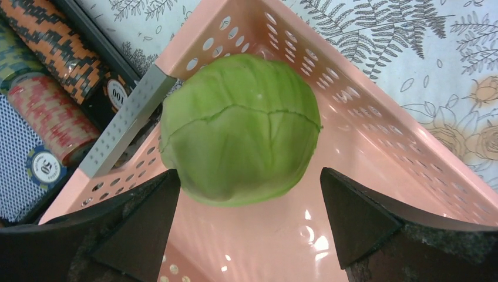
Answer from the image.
width check, the cabbage at pixel (x=241, y=126) vs 0.2 m: is it wider
Return a boolean.
False
Please report the distance between the lens and the cabbage at pixel (x=241, y=126). Give it in m.
Approximately 0.117 m.
